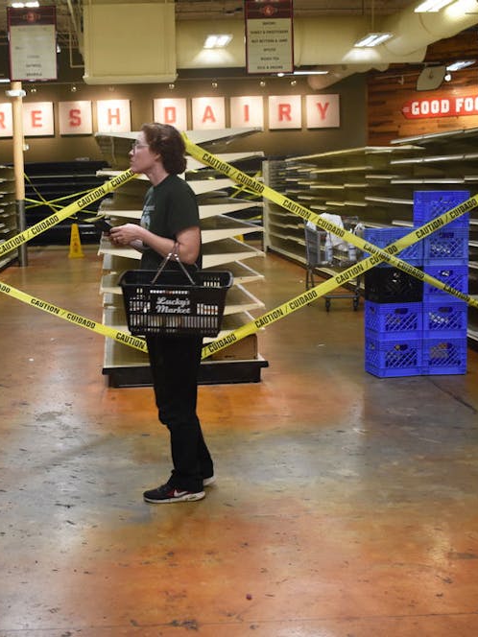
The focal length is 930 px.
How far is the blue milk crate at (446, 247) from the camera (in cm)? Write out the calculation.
Edges: (424, 245), (468, 245)
Real span ≈ 32.3 cm
Span in the image = 468 − 424 = 44 px
Depth = focal length × real span ÷ span in the image = 930 × 32.3 ÷ 44 = 682.7 cm
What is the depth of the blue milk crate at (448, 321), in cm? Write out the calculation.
Edges: (422, 317), (467, 317)
Real span ≈ 31.6 cm
Span in the image = 467 − 422 = 45 px
Depth = focal length × real span ÷ span in the image = 930 × 31.6 ÷ 45 = 653.1 cm
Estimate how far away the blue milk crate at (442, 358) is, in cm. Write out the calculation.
Edges: (423, 355), (467, 355)
Real span ≈ 31.0 cm
Span in the image = 467 − 423 = 44 px
Depth = focal length × real span ÷ span in the image = 930 × 31.0 ÷ 44 = 655.2 cm
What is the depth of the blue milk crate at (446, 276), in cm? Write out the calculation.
Edges: (424, 285), (468, 285)
Real span ≈ 31.4 cm
Span in the image = 468 − 424 = 44 px
Depth = focal length × real span ÷ span in the image = 930 × 31.4 ÷ 44 = 663.7 cm
